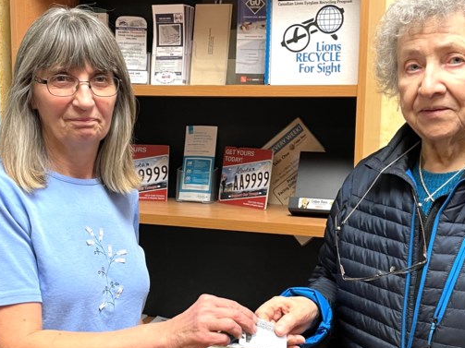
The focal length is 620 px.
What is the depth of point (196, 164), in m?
2.24
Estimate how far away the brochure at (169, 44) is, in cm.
209.4
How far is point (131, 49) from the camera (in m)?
2.15
